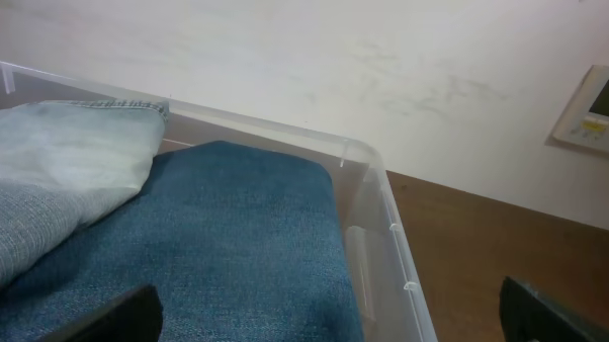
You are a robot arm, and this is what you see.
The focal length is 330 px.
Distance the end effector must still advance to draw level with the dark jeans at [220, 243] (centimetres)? 8.4 centimetres.
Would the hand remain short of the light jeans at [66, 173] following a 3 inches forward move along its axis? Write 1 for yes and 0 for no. 1
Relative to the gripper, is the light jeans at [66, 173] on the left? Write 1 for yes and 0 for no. 1
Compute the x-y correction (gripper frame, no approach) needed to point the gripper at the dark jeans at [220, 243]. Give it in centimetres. 5.6 centimetres left / 3.9 centimetres down.
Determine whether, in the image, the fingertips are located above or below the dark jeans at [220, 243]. Below.
